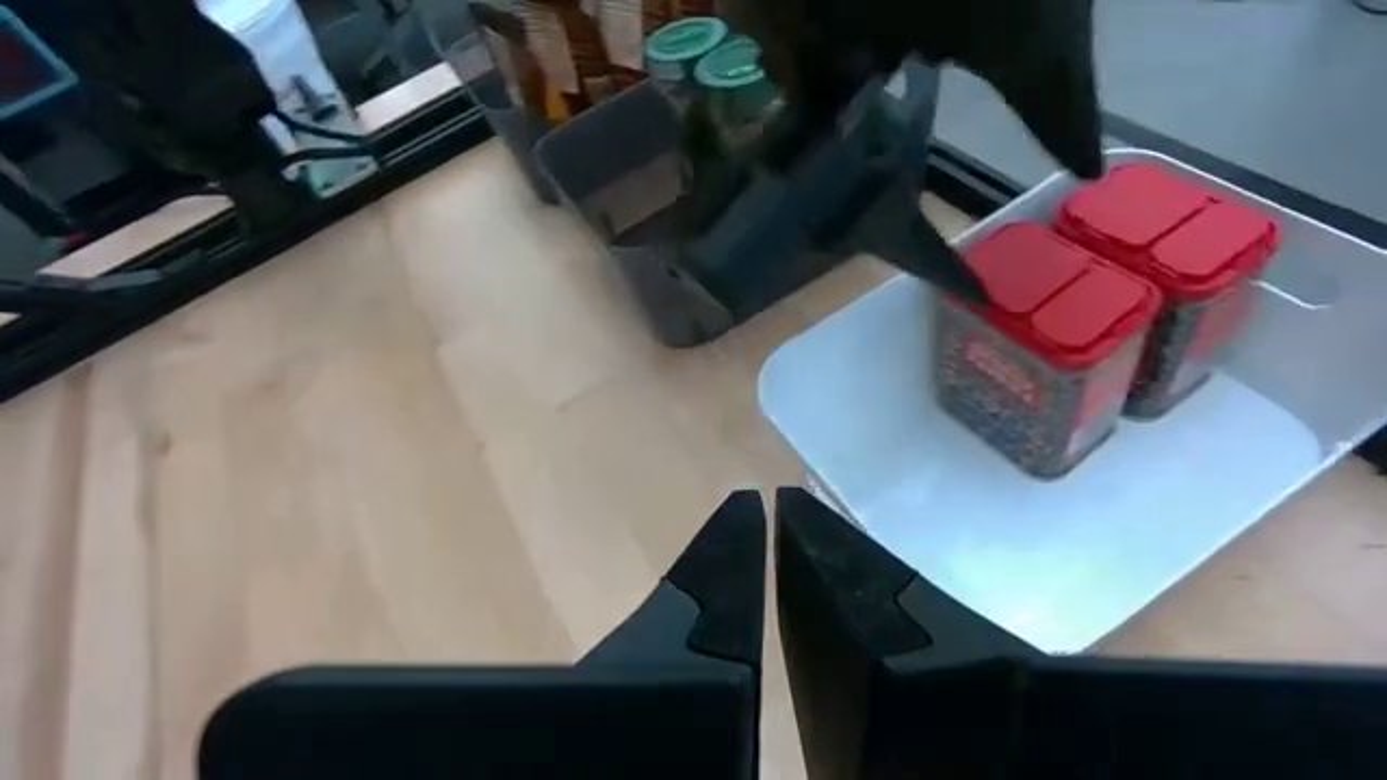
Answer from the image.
[request] How wide do my fingers need to spread to hold the red lid at (1071, 306)? A rough figure will do. Write numbers in words.
[reply] six centimetres
